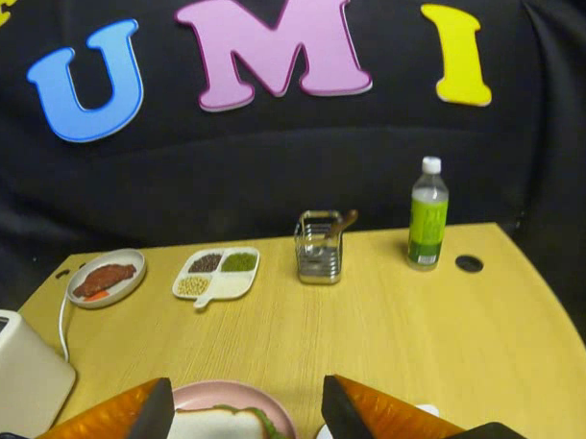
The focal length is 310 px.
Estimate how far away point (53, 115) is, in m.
0.60
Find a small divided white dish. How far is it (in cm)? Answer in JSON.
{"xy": [215, 284], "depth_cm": 57.3}
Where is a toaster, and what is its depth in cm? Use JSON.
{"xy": [2, 380], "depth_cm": 27.9}
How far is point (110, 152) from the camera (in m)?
0.66
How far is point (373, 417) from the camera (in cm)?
10.1
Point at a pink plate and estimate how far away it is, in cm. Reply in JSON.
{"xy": [185, 398], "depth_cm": 36.0}
